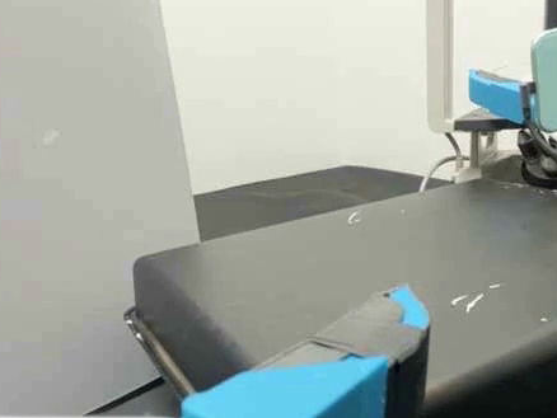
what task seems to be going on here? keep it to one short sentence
it's not clear, since the gripper is just over a dark surface and isn't visibly handling anything.
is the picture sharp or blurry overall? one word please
blurry
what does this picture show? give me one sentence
a blue and grey gripper reaches over a scuffed dark flat-topped surface, with a pale panel on the left, a plain light wall behind and some blue and black equipment on the right.
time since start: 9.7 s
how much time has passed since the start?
9.7 seconds
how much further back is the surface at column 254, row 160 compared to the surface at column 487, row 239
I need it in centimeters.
96.9 cm.
